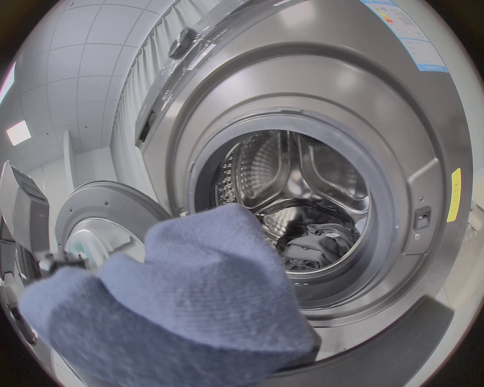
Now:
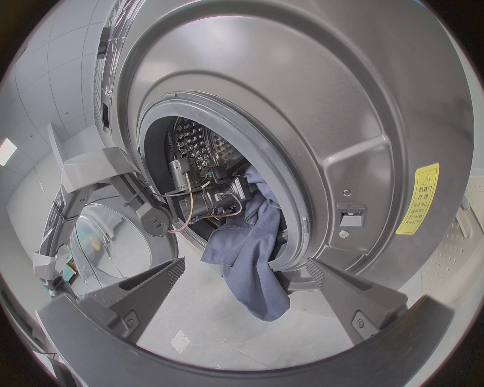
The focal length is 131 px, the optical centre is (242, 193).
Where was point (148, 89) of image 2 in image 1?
[245, 99]
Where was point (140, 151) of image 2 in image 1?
[193, 168]
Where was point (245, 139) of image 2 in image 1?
[367, 160]
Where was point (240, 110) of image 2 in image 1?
[363, 138]
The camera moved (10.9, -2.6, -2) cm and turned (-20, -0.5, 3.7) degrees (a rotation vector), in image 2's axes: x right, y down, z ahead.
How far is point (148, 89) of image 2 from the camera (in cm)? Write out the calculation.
In image 1: (245, 99)
Lens distortion: too large to triangulate
Estimated depth ≈ 10.9 cm
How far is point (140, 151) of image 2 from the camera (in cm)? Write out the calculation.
In image 1: (193, 168)
Lens distortion: too large to triangulate
Estimated depth ≈ 19.5 cm
